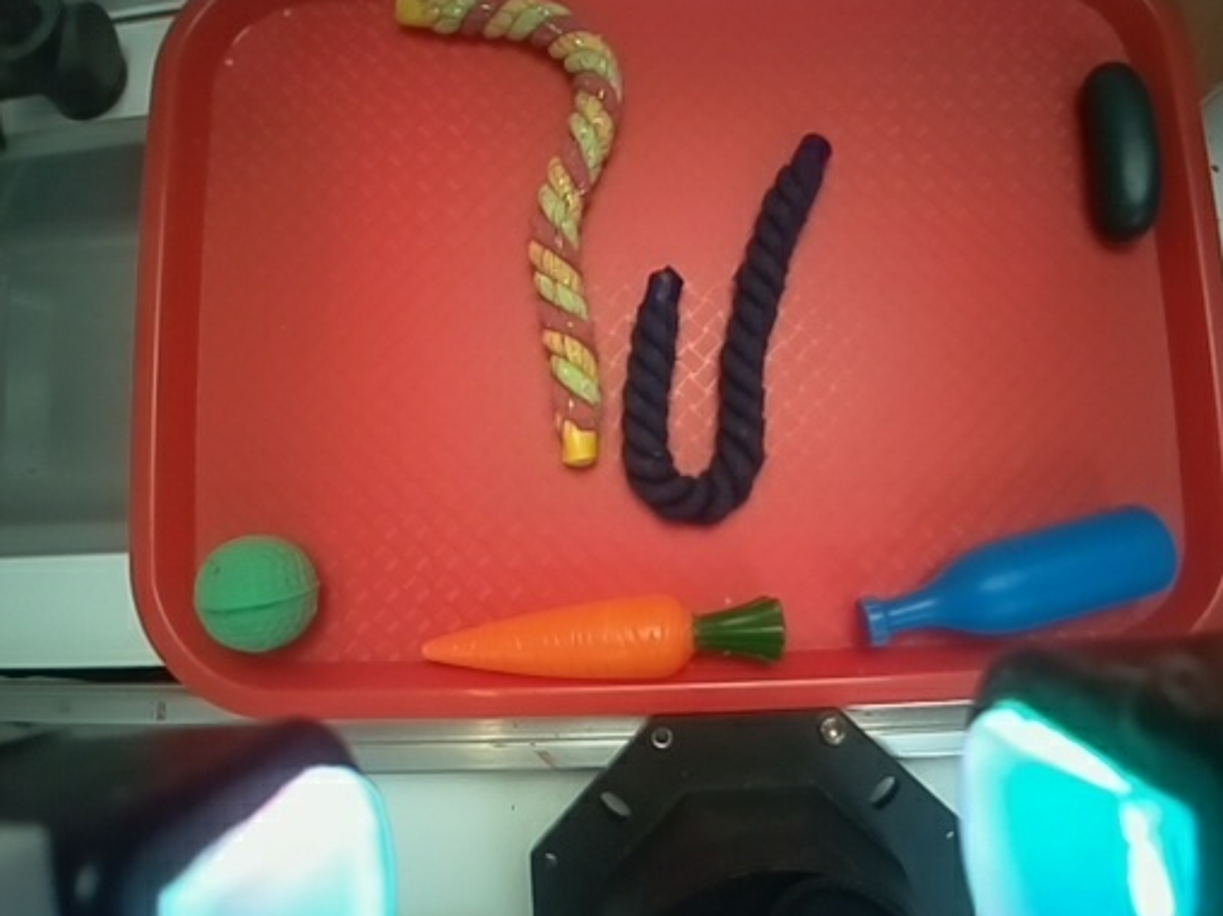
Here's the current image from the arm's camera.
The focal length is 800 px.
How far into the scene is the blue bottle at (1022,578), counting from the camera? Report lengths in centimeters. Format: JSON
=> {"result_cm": 27.0}
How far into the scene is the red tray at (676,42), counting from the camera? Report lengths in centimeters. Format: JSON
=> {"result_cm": 31.4}
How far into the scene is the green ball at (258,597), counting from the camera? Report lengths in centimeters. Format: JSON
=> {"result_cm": 27.3}
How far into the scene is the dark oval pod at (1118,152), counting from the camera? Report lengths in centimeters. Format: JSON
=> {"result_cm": 29.7}
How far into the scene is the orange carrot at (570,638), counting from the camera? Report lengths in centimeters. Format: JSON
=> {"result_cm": 27.7}
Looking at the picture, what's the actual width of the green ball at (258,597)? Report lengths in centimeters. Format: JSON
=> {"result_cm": 4.3}
